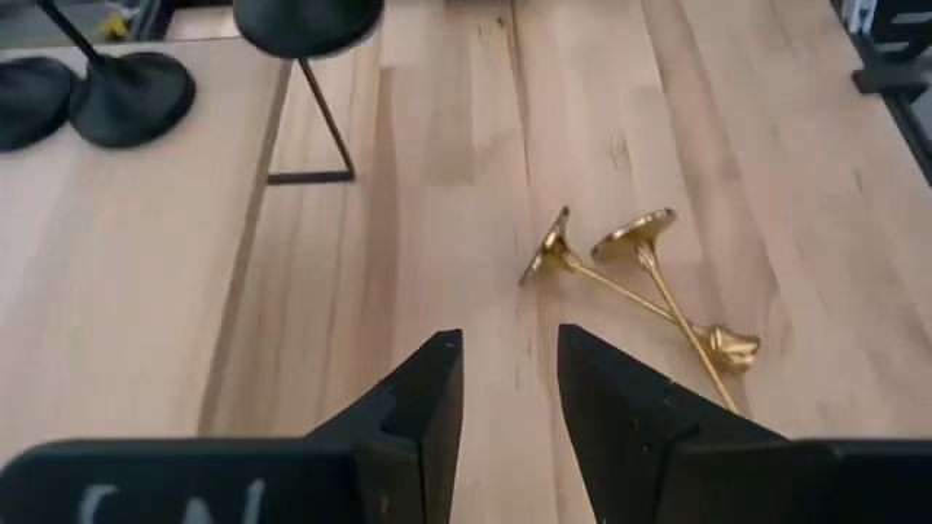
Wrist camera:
Scanning this image left to right, as in English, would you reach the gold stem @ x=651, y=268 before or after the centre?
Options: after | before
after
Going by the picture, should the gold candle stick holder @ x=730, y=347 be shifted right or left to make it less off-centre?
Options: right | left
left
To get the gold stem @ x=651, y=268 out of the picture by the shortest sideways route, do I slide it right or left?
Options: right | left
right
